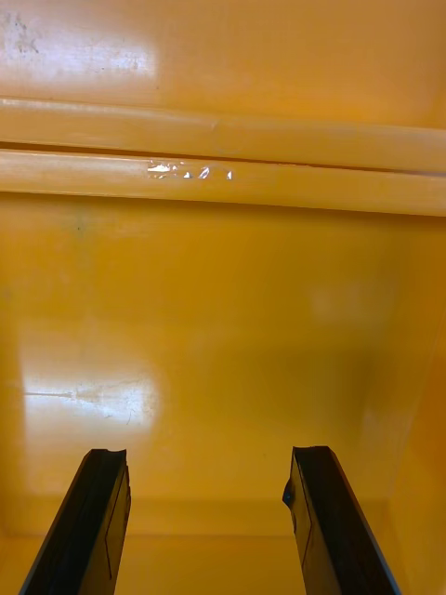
Operator: Give me the range from the camera to the bare bin floor at (215, 353). Use cm. No need to be exact. Return JSON.
Robot: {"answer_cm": 23}
Operator: Which one is farther, camera-wise: the spot at (307, 37) or the spot at (390, 289)? Return JSON.
Robot: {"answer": "spot at (390, 289)"}
Operator: camera to the spot at (259, 330) distance pls
Use cm. No need to be exact. Return JSON.
Robot: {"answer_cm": 23}
Operator: Guess how far the spot at (147, 535) is from the lens. Use cm. No need to be exact. Return JSON.
Robot: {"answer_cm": 29}
Operator: Find the distance between the spot at (288, 152) and the camera. Use cm. No need to be exact. Return JSON.
Robot: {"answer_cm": 13}
Operator: Tell me which of the spot at (165, 35) and the spot at (298, 266) sits nearer to the lens. Return JSON.
Robot: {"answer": "spot at (165, 35)"}
